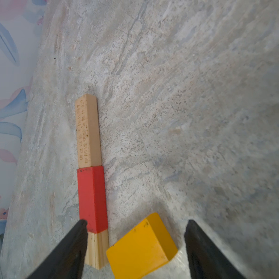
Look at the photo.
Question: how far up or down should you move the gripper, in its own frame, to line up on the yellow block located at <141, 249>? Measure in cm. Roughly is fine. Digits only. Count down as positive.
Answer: +3

